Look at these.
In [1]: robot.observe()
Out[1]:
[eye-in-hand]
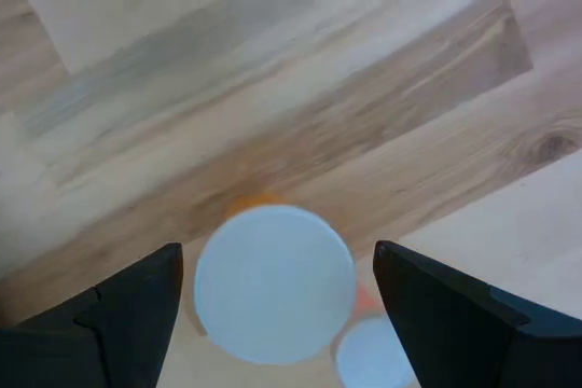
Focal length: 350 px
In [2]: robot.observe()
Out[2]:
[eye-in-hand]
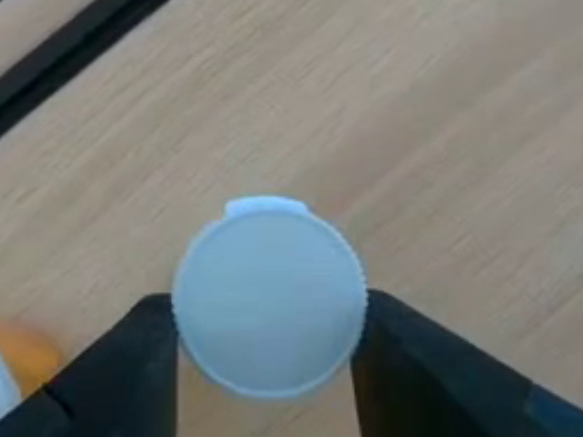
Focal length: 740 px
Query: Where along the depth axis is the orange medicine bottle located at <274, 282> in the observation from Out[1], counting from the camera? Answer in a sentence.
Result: The range from the camera to the orange medicine bottle located at <274, 282> in the observation from Out[1] is 9.4 centimetres.
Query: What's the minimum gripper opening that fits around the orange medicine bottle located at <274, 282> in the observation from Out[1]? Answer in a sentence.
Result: A grasp on the orange medicine bottle located at <274, 282> in the observation from Out[1] requires a jaw opening of about 4.3 centimetres.
